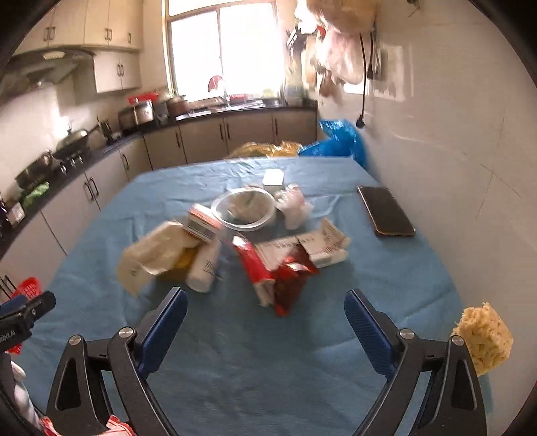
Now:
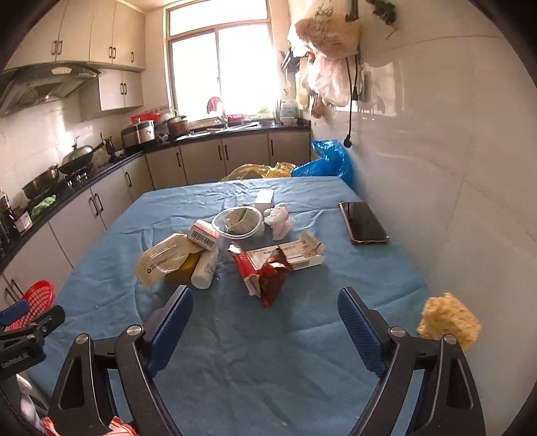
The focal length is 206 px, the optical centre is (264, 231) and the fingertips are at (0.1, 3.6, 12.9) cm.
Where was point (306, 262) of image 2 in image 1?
[329, 259]
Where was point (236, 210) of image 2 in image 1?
[242, 193]
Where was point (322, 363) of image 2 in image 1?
[348, 388]
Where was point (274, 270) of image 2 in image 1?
[295, 274]
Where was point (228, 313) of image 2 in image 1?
[232, 324]
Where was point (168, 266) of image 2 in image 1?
[159, 265]
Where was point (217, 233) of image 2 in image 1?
[218, 222]
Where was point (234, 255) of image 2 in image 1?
[240, 250]
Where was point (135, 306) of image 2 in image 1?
[122, 312]
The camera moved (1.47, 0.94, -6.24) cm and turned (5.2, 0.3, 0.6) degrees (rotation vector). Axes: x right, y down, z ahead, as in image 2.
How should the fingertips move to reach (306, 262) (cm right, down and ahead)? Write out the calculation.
In image 1: (329, 259)
Lens distortion: small
Corrected for the turn = (329, 259) rotated by (-5.2, -0.3, -0.6) degrees = (329, 278)
Disparity in x = 329 - 306 = 23 px
Pixels from centre = 329 - 264 = 65 px
Depth = (focal length * move right - pixels from centre * move ahead) / disparity = (206 * 1.47 - 65 * (-6.24)) / 23 = (302.82 - (-405.6)) / 23 = 708.42 / 23 = 30.8 cm
Right of the camera: about 6.5 cm
Down from the camera: about 4.7 cm
Offset = (right, down, depth) - fingertips = (6.5, 4.7, 30.8) - (0.1, 3.6, 12.9) = (6.4, 1.1, 17.9) cm
Between the fingers? no
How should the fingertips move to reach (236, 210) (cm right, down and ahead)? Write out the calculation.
In image 1: (242, 193)
Lens distortion: small
Corrected for the turn = (242, 193) rotated by (-5.2, -0.3, -0.6) degrees = (241, 212)
Disparity in x = 241 - 236 = 5 px, too small to triangulate
Estimated depth: about 36.5 cm
Right of the camera = (x - centre x) * depth / focal length = (236 - 264) * 36.5 / 206 = -5.0 cm
Down from the camera = (y - centre y) * depth / focal length = (210 - 231) * 36.5 / 206 = -3.7 cm
Offset = (right, down, depth) - fingertips = (-5.0, -3.7, 36.5) - (0.1, 3.6, 12.9) = (-5.1, -7.3, 23.6) cm
Between the fingers? no
